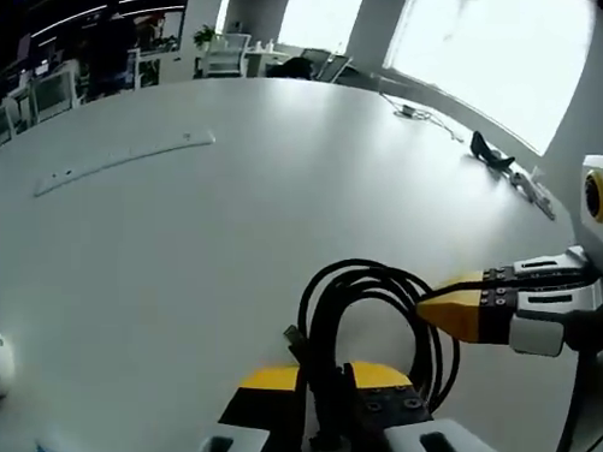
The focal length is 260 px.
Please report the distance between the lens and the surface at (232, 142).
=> Estimated at 35.6 centimeters.
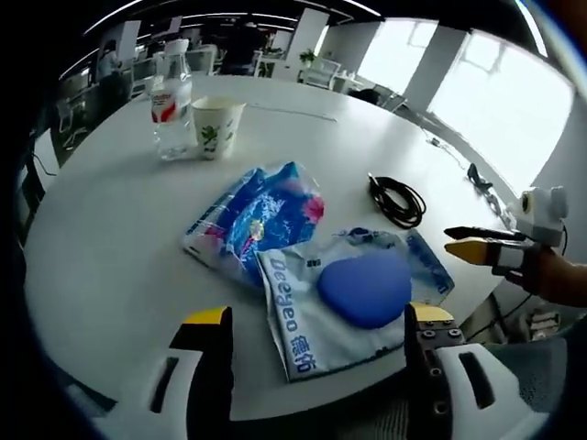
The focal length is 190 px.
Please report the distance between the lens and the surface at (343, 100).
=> Estimated at 80.6 centimeters.
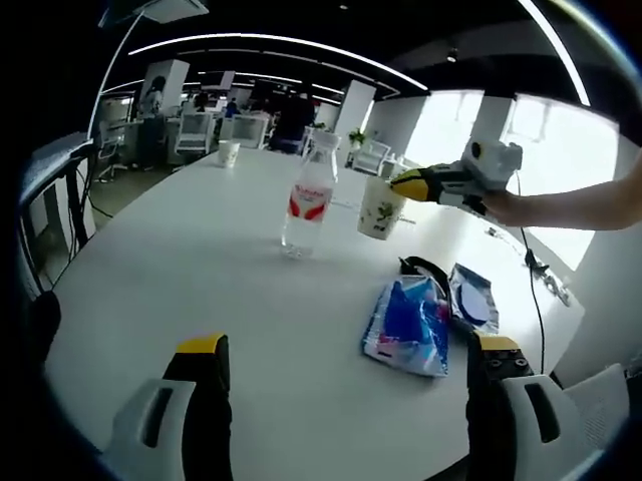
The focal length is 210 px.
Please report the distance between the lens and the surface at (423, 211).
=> Estimated at 82.1 centimeters.
